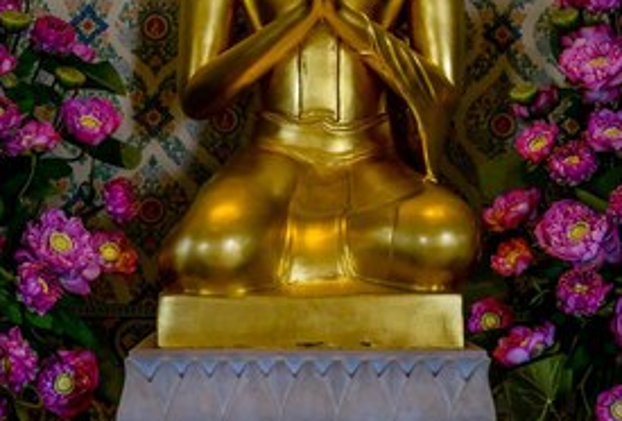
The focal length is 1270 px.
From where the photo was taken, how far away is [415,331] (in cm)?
221

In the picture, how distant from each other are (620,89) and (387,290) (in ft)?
1.87

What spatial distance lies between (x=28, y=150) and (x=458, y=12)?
950 millimetres

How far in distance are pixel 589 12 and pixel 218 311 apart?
3.12 ft

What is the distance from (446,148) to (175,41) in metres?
0.70

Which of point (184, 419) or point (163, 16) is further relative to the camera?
point (163, 16)

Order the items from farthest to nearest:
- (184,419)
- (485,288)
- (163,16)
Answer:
(163,16)
(485,288)
(184,419)

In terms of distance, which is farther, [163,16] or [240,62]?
[163,16]

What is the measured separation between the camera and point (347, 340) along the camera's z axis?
7.22 feet

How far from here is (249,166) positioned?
2468mm

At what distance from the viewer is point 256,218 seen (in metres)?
2.29

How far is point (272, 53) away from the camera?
2.48 metres

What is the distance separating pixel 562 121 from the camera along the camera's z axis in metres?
2.49

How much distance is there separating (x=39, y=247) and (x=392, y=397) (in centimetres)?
67

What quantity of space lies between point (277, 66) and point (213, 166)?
0.45 m

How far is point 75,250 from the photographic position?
7.35ft

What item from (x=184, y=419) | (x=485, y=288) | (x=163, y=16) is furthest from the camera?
(x=163, y=16)

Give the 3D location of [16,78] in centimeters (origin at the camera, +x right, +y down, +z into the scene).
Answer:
(-56, -25, 240)

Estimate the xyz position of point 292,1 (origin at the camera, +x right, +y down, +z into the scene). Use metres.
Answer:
(-0.04, -0.44, 2.64)

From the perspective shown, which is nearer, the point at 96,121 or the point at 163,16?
the point at 96,121

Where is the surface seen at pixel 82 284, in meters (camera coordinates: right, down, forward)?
(-0.41, 0.13, 2.29)

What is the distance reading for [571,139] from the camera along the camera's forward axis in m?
2.38

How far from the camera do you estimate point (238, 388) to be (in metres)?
2.08
